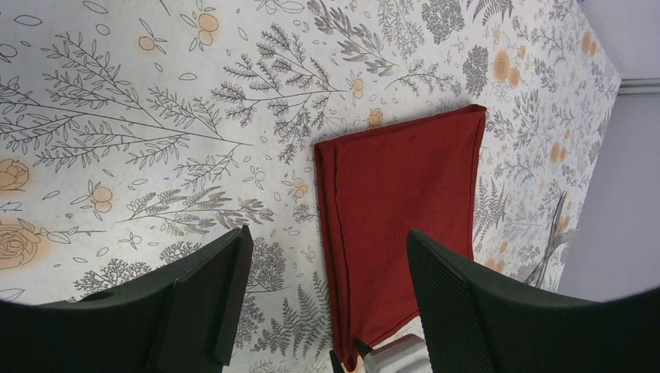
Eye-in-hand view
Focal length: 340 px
The Euclidean distance from the gripper fingertips to the dark red cloth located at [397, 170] is 213 millimetres.
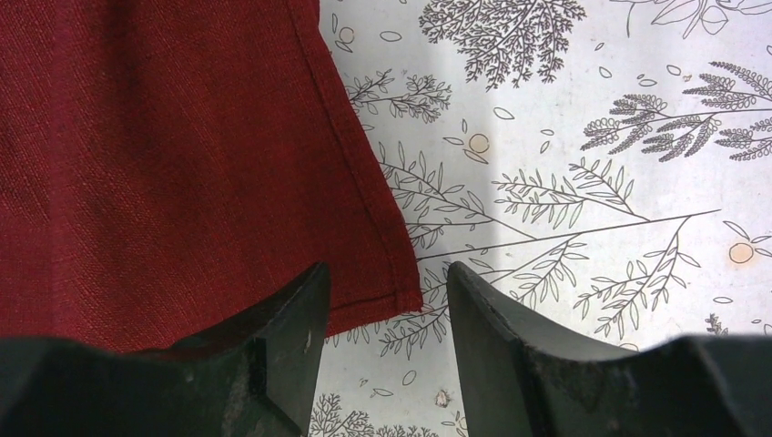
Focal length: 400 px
The Euclidean distance from the gripper fingertips to the dark red cloth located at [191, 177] is 78 millimetres.
